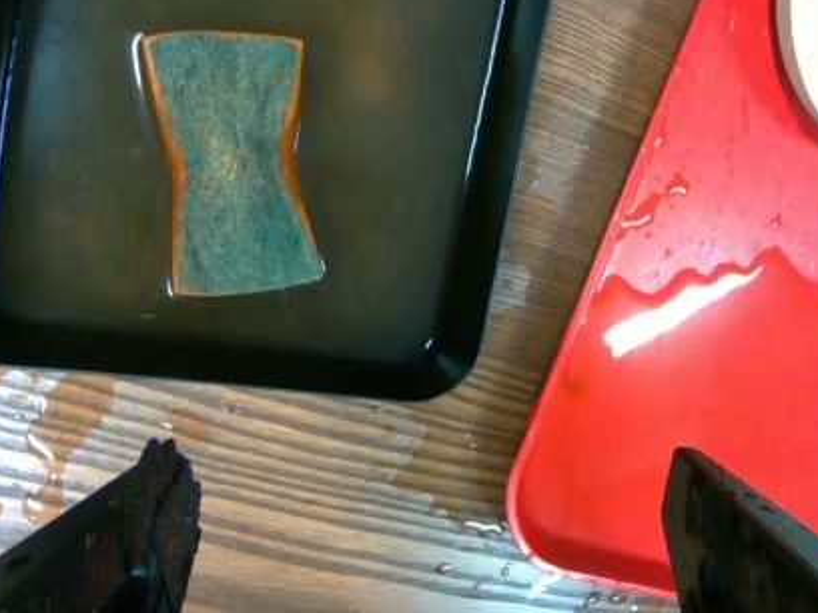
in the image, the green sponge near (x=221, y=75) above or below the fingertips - Above.
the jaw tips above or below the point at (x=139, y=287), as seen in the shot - Below.
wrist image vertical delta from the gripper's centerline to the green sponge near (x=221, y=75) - 1 inch up.
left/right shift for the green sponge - 3 inches left.
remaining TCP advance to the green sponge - 6 inches.
